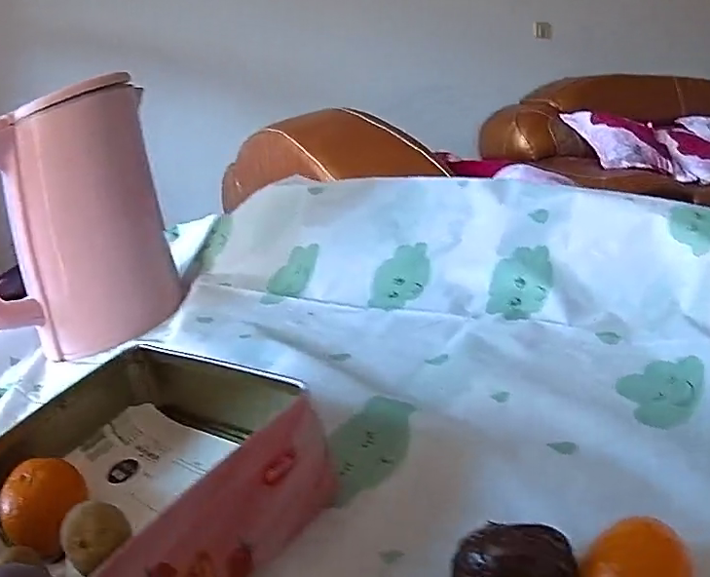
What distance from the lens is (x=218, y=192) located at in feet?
8.100

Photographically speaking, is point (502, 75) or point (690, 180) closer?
point (690, 180)

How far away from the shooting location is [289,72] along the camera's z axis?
95.28 inches

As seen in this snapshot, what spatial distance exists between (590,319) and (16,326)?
437 millimetres

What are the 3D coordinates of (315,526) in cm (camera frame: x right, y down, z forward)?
(-1.8, 9.2, 22.3)

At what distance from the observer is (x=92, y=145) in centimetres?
43.7

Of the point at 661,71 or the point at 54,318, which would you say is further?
the point at 661,71

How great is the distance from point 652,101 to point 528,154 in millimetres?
886

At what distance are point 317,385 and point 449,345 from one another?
0.081 metres

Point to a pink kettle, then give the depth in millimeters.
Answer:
(65,219), 442 millimeters

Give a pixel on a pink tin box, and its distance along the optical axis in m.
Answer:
[207, 553], 0.185 m

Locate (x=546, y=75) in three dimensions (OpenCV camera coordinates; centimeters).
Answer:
(87.9, -111.7, 280.3)

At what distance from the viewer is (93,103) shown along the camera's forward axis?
42.9cm

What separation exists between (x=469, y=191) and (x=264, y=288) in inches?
7.03

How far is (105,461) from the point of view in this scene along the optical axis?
298 mm

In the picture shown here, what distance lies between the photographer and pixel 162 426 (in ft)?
1.043

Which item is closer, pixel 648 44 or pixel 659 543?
pixel 659 543

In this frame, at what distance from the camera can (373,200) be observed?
0.489 meters

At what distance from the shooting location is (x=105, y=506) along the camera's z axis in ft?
0.579
